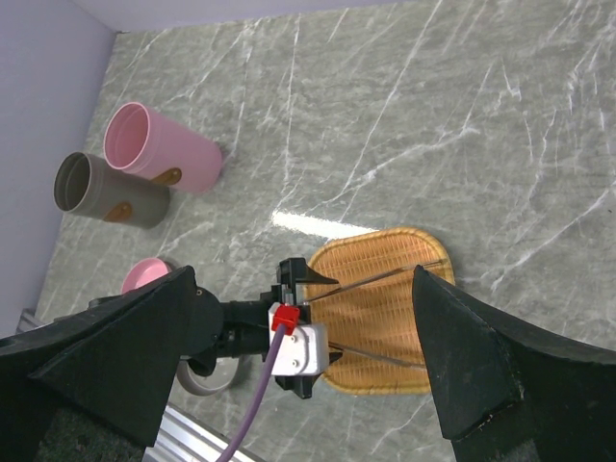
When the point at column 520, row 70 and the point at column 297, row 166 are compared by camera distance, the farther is the point at column 297, row 166.
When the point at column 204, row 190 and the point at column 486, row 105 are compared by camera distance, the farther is the point at column 204, row 190.
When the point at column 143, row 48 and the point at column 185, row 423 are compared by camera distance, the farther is the point at column 143, row 48.
